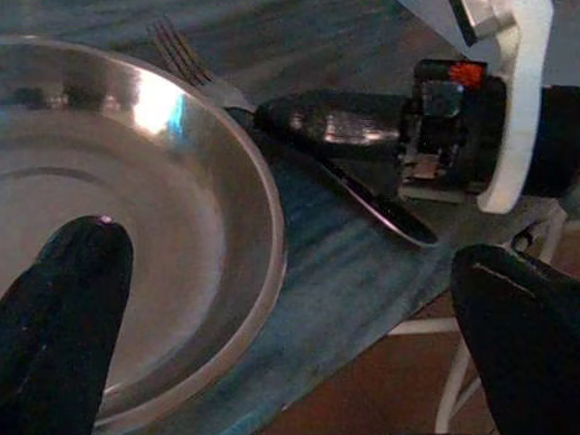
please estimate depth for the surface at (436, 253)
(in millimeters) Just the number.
245
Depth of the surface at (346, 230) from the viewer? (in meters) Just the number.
0.231
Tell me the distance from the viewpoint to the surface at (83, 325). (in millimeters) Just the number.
73
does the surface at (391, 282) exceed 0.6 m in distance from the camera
no
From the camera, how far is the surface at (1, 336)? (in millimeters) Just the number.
61
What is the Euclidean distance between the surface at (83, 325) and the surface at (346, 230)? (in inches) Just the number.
6.6
